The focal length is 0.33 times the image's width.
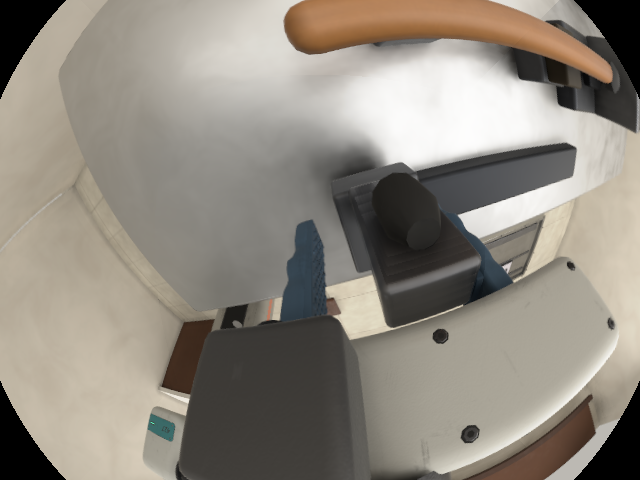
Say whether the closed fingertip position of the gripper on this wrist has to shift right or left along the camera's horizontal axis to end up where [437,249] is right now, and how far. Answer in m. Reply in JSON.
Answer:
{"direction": "right", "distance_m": 0.039}

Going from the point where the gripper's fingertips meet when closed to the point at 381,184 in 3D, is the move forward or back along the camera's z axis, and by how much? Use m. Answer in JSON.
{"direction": "back", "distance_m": 0.064}

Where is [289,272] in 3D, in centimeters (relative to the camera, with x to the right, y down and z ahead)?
(-1.4, 1.5, 9.7)

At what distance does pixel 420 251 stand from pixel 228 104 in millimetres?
158

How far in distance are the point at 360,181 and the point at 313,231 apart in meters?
0.044

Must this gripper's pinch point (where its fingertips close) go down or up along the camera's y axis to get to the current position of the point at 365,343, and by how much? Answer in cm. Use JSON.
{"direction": "down", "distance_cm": 3.2}

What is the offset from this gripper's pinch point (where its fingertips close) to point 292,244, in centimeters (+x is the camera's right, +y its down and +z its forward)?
(-2.6, 1.0, 6.6)

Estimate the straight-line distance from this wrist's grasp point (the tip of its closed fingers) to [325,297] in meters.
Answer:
0.048

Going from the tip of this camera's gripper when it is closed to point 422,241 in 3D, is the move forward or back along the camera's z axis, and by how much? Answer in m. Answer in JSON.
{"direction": "back", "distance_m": 0.077}

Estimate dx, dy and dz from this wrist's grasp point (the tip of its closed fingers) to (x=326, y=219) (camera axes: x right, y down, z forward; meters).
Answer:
(0.006, -0.013, 0.050)

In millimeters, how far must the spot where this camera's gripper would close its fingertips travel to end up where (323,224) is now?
54

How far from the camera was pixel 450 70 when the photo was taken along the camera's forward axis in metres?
0.105

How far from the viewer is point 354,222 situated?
13.3cm

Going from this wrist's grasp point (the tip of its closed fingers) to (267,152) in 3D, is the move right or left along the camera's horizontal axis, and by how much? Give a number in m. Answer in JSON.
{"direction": "left", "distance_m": 0.040}

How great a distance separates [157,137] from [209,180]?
0.068m

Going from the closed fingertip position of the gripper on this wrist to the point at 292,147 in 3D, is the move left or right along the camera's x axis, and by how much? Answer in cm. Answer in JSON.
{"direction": "left", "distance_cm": 2.0}

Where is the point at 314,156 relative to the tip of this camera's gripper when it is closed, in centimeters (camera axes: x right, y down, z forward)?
(-0.4, -5.9, 1.6)

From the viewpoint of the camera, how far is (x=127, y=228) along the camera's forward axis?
183mm

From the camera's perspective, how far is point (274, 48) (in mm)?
102

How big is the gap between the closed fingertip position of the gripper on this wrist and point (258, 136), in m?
0.086
